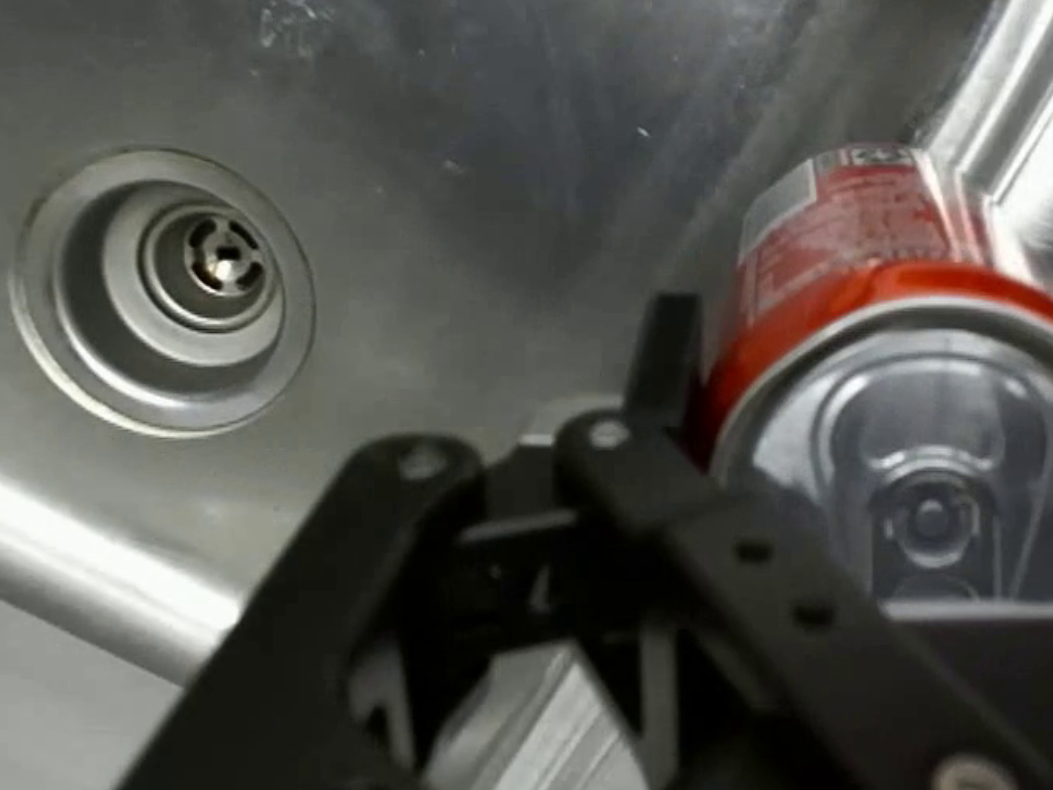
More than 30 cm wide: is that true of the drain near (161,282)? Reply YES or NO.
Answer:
NO
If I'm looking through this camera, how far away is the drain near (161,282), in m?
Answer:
0.464
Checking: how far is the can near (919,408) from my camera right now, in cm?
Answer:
14.1
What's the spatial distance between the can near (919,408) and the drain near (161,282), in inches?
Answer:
15.9
